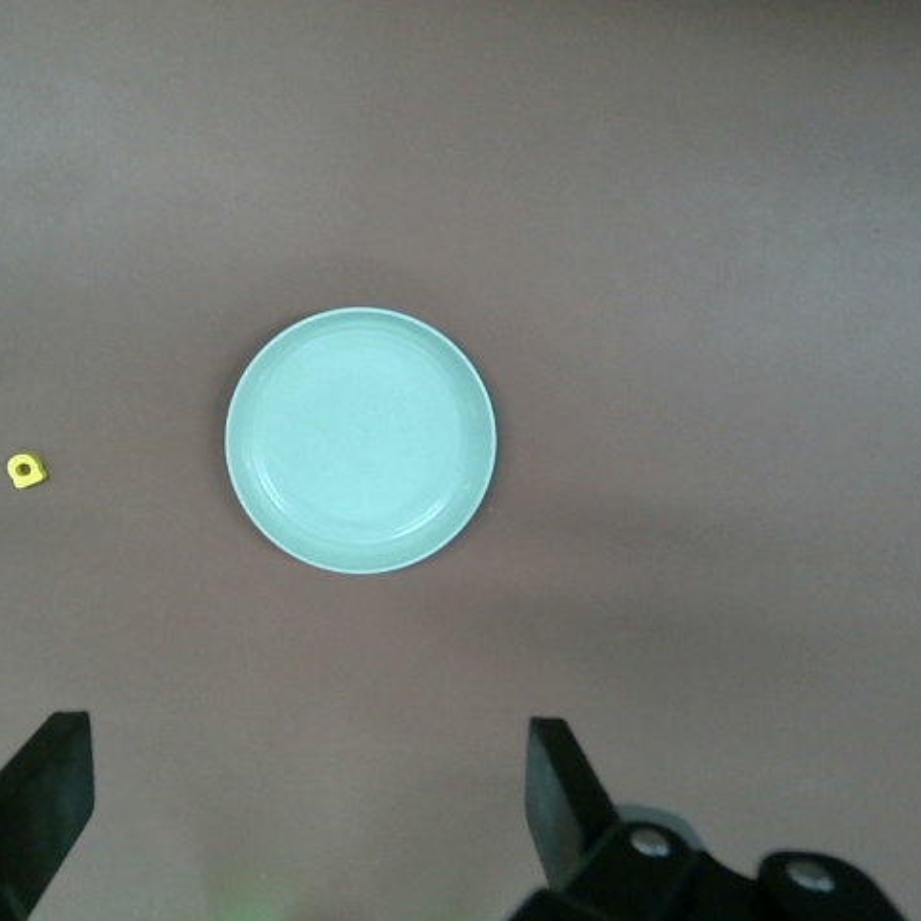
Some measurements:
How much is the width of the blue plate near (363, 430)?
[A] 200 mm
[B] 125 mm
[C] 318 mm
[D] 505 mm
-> A
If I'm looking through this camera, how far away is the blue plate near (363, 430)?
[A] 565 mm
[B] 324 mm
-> A
